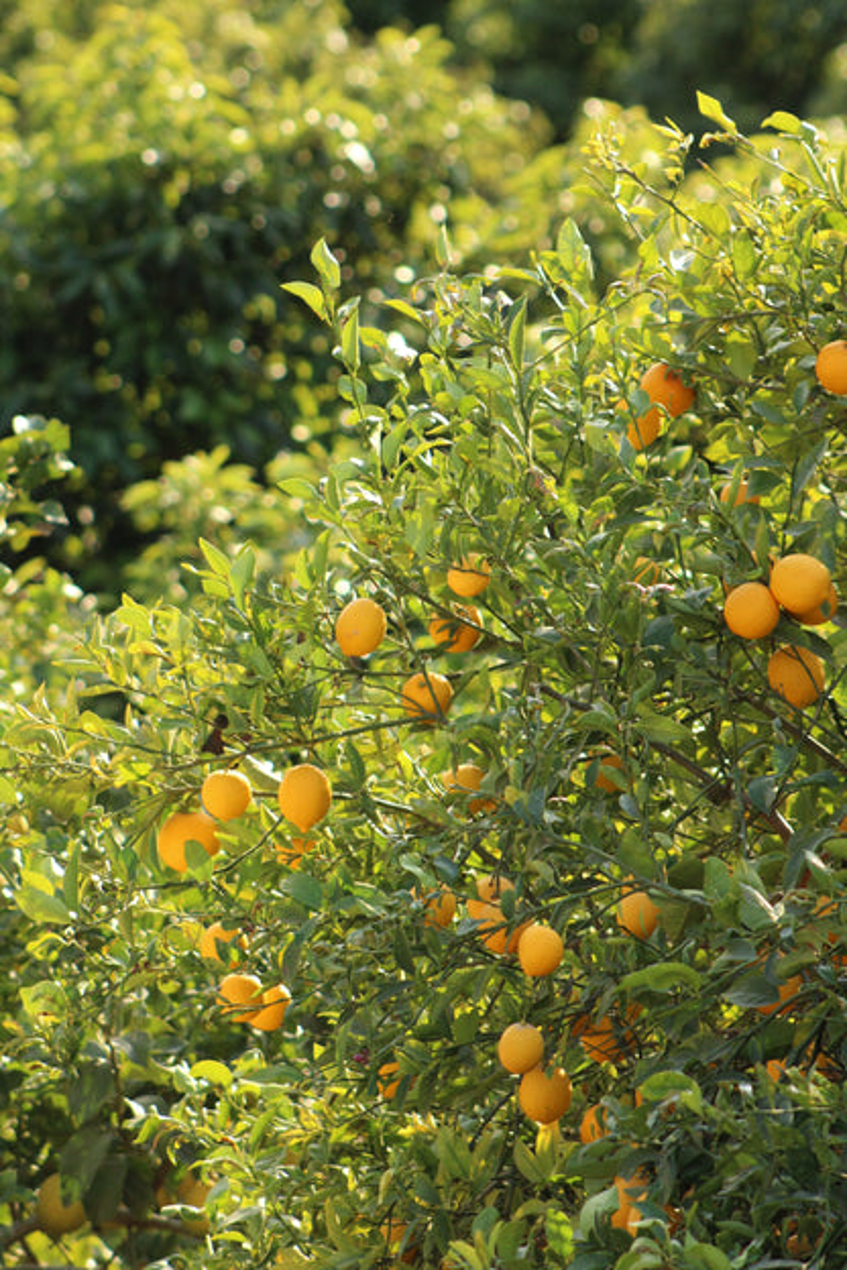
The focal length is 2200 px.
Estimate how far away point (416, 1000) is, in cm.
291.1
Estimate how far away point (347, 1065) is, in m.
3.02
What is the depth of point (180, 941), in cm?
313.5
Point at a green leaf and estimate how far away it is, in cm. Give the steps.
Pixel: (662, 977)
Edges: (622, 982), (701, 975)
Apparent size = sqrt((701 - 622)^2 + (982 - 975)^2) = 79 px
Physical size ≈ 9.3 cm
Depth = focal length * physical size / apparent size = 2200 * 9.3 / 79 = 259.0 cm
